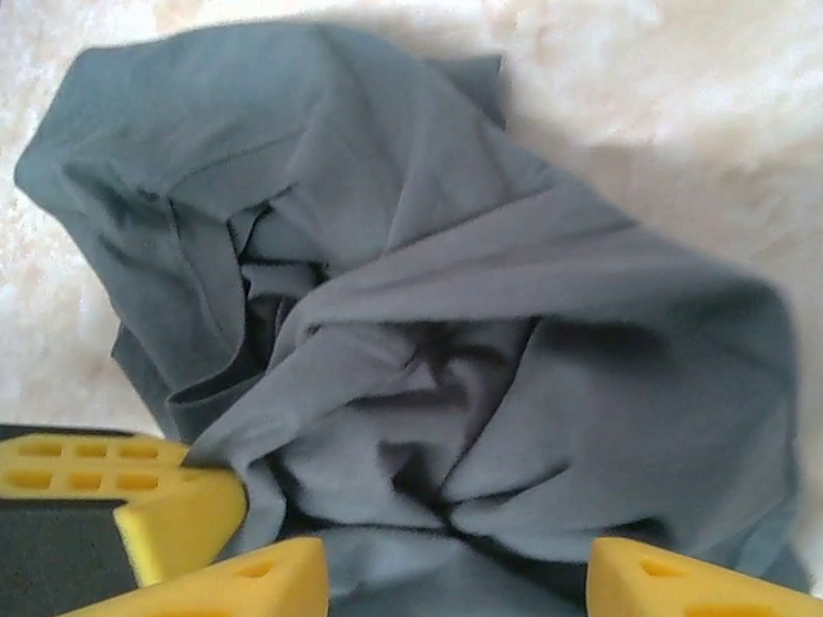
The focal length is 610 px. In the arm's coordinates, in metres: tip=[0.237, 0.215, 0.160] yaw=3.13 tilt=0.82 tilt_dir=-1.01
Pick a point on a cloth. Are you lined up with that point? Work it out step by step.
Cloth: at (459, 372)
Going straight down, the gripper lands at: (591, 529)
Offset right in the picture ≈ -0.038 m
Offset up in the picture ≈ 0.043 m
Picture right, in the arm's axes = (cos(yaw), sin(yaw)) = (cos(3.13), sin(3.13)) = (-1.000, 0.012)
Picture up, in the arm's axes = (-sin(yaw), cos(yaw)) = (-0.012, -1.000)
Move = offset right · picture right + offset up · picture up = -0.038 · (-1.000, 0.012) + 0.043 · (-0.012, -1.000) = (0.037, -0.043) m
Target = tip + move = (0.237, 0.215) + (0.037, -0.043) = (0.274, 0.172) m
Length of the move = √(0.037² + (-0.043)²) = 0.057 m
Lined up (within 0.02 m)? 0.057 ≥ 0.02, so no
